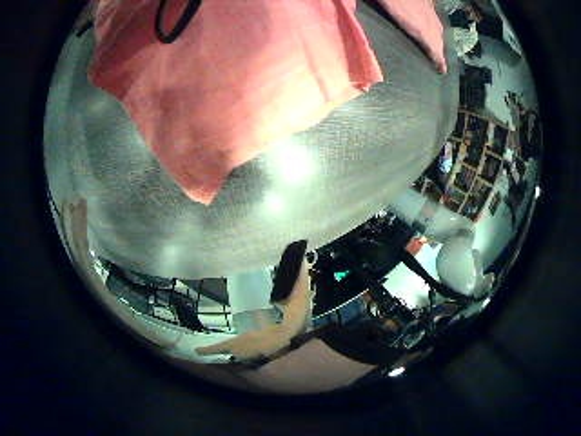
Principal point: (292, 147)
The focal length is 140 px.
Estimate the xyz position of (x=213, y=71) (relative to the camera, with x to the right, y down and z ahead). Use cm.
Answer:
(-4.2, -4.0, 6.1)

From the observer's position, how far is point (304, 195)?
0.113 metres

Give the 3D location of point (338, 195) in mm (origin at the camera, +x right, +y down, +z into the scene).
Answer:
(47, 49, 131)

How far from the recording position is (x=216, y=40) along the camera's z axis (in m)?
0.056

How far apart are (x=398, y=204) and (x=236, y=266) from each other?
41.1 centimetres

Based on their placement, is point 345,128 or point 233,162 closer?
point 233,162

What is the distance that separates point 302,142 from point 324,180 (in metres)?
0.043

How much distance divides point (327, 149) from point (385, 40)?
0.413 feet

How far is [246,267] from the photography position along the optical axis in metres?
0.121

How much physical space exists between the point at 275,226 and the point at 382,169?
0.140m

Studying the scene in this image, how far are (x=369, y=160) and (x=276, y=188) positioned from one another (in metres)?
0.100

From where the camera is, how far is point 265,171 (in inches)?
3.64

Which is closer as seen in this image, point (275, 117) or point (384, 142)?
point (275, 117)

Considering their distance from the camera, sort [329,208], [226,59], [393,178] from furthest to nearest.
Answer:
[393,178], [329,208], [226,59]

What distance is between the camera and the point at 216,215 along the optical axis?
88mm

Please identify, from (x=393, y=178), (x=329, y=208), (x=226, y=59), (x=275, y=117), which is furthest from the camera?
(x=393, y=178)

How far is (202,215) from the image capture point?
0.275 feet

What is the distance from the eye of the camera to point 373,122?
0.388ft

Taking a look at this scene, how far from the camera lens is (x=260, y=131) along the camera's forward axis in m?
0.082

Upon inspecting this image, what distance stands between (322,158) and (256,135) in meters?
0.055

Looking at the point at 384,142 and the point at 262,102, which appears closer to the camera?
the point at 262,102

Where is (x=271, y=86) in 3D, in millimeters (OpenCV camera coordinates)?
(-12, -36, 76)

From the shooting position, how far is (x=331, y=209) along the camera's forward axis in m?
0.135
